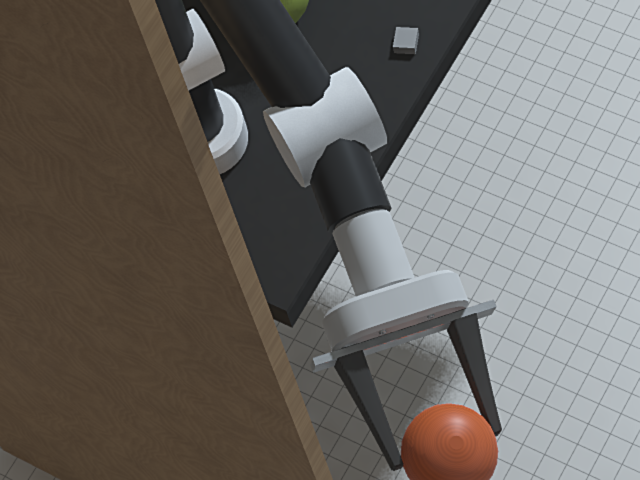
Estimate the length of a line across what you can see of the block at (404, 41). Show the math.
Actual span ~ 2.4 cm
Opposite edges: (404, 53), (406, 28)
Span in the image = sqrt((406 - 404)**2 + (53 - 28)**2) = 25 px
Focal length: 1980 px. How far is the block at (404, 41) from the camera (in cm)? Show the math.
Depth = focal length * actual span / span in the image = 1980 * 2.4 / 25 = 190.1 cm
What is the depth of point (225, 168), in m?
1.757
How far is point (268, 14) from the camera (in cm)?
132.4
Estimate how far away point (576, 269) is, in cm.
256.1
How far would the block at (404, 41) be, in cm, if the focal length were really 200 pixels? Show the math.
Depth = focal length * actual span / span in the image = 200 * 2.4 / 25 = 19.2 cm
